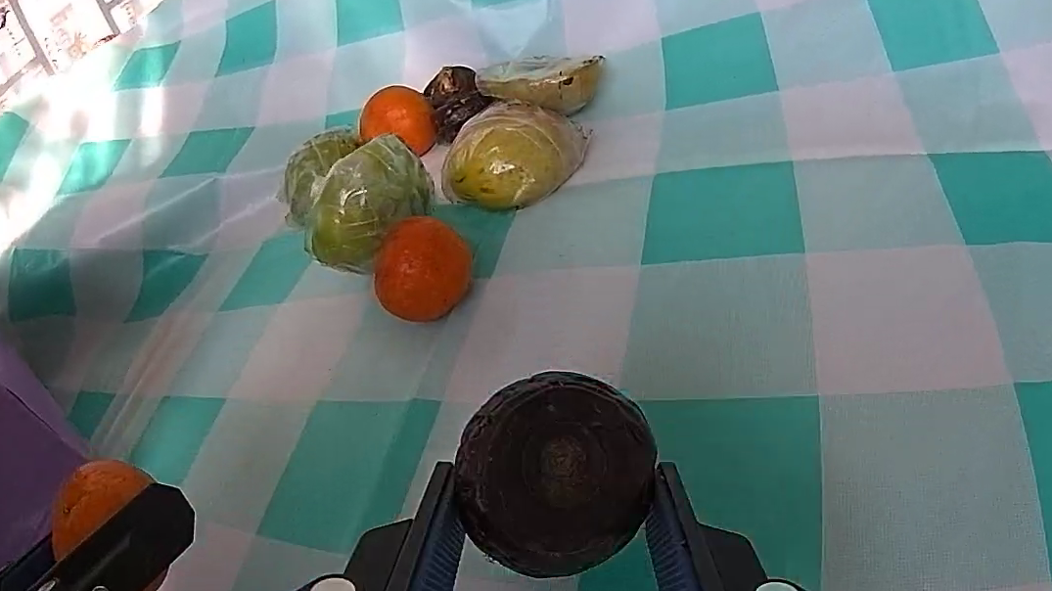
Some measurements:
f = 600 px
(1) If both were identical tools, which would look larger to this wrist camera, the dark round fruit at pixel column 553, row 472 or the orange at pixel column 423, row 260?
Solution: the dark round fruit
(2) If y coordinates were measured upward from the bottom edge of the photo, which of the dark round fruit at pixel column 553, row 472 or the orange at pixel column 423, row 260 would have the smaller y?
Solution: the dark round fruit
